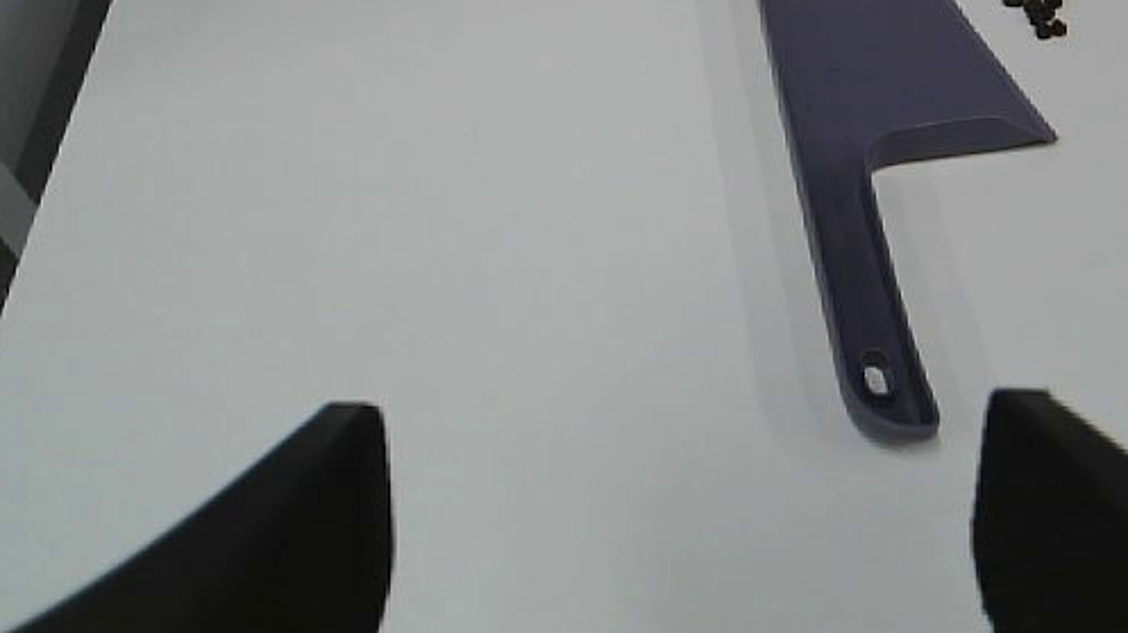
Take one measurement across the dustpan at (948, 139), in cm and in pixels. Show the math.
True span: about 10.6 cm
Opposite edges: (796, 172), (1042, 120)
Span in the image = sqrt((1042 - 796)^2 + (172 - 120)^2) = 251 px
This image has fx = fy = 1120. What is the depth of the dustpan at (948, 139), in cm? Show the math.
Depth = focal length * true span / span in the image = 1120 * 10.6 / 251 = 47.3 cm
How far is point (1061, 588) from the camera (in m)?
0.100
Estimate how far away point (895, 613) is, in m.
0.343
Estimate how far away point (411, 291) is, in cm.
43.6
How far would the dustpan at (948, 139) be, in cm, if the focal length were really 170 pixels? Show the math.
Depth = focal length * true span / span in the image = 170 * 10.6 / 251 = 7.2 cm
